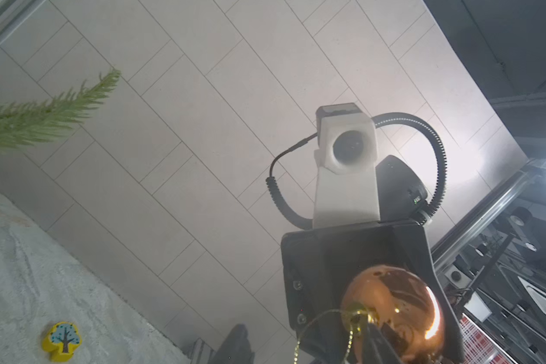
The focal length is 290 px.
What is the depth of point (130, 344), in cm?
55.0
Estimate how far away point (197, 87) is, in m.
0.63
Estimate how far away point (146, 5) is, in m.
0.59
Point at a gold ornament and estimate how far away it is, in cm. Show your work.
Location: (386, 292)
Endpoints: (343, 312), (443, 330)
Size in the image = sqrt((443 - 343)**2 + (330 - 312)**2) = 102 px
Actual size ~ 4.5 cm
Distance = focal length * actual size / size in the image = 290 * 4.5 / 102 = 12.8 cm
